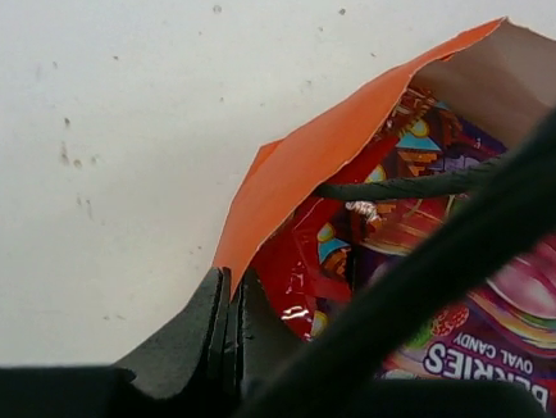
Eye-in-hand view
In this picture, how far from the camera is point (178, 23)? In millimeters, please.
About 435 mm.
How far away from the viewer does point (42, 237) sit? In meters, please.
About 0.411 m.
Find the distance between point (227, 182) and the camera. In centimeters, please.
About 41.4 cm.
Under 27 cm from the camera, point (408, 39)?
No.
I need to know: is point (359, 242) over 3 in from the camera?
Yes.
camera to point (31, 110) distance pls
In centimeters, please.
About 42.7 cm.
